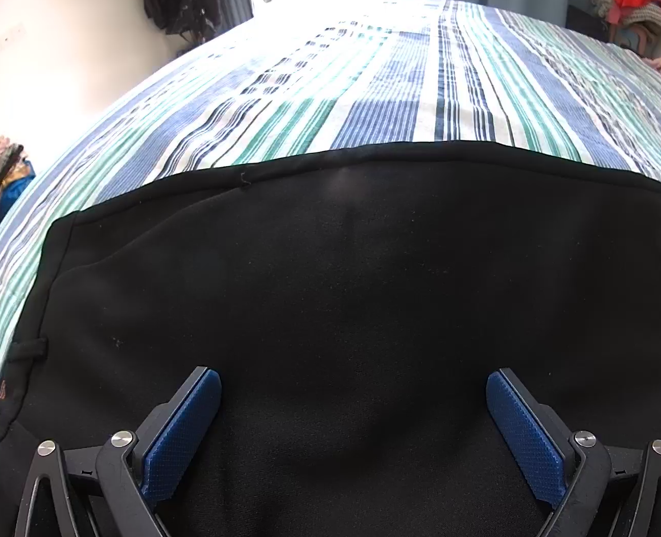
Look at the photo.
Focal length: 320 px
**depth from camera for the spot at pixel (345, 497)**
8.5 cm

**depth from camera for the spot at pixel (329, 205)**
15.6 cm

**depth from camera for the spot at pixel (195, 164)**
21.5 cm

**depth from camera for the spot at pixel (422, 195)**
15.3 cm

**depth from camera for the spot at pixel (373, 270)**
13.3 cm

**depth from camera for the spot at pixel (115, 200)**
18.3 cm

